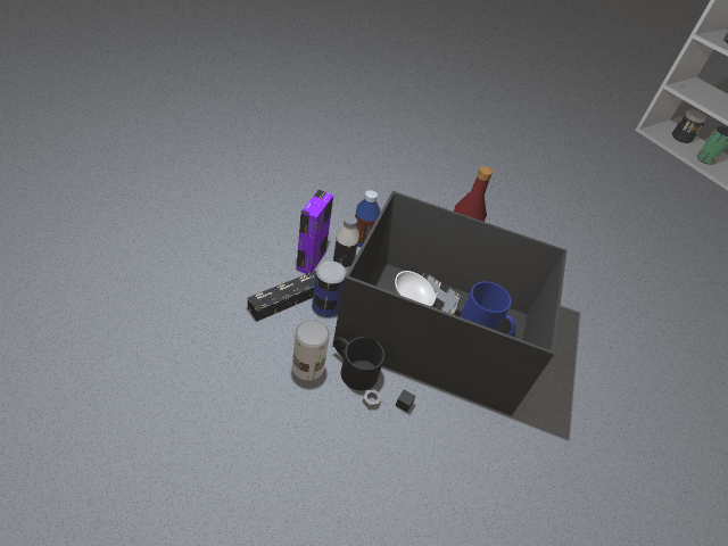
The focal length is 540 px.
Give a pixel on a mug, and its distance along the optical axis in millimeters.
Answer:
(491, 302), 1236 millimeters

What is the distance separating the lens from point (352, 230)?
48.92 inches

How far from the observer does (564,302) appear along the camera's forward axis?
1.363 meters

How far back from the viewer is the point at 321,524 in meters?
0.907

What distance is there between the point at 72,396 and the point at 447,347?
0.708 m

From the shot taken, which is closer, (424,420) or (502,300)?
(424,420)

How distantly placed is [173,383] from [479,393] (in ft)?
1.993

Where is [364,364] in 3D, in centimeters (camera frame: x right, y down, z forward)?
(0.1, 19.3, 113.8)

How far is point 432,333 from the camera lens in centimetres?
102.5

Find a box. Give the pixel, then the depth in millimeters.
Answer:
(281, 297), 1186 millimeters

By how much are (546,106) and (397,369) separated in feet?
4.706

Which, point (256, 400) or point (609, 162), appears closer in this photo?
point (256, 400)

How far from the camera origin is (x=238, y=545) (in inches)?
34.13

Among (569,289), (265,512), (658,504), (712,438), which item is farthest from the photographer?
(569,289)

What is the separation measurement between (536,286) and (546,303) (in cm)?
11.0

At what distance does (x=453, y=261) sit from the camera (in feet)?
4.195

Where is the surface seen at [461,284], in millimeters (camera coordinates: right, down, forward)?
(238, 29, 1320)

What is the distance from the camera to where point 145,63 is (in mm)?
1871

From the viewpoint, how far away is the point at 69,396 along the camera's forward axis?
3.273ft

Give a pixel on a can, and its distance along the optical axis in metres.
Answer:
(328,288), 1.140 metres
